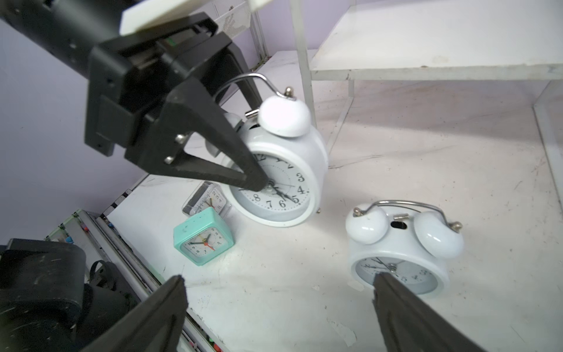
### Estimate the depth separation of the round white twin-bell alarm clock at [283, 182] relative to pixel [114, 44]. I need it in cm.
Just about 7.1 centimetres.

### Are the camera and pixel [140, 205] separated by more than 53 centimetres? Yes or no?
No

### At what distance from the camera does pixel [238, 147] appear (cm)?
Looks like 11.9 centimetres.

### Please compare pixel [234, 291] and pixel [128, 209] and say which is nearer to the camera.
That's pixel [234, 291].

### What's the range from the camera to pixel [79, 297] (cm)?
It's about 19.5 centimetres away.

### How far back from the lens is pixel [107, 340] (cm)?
It's roughly 6.2 centimetres from the lens.

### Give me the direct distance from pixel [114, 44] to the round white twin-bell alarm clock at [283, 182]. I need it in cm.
Just about 11.8 centimetres.

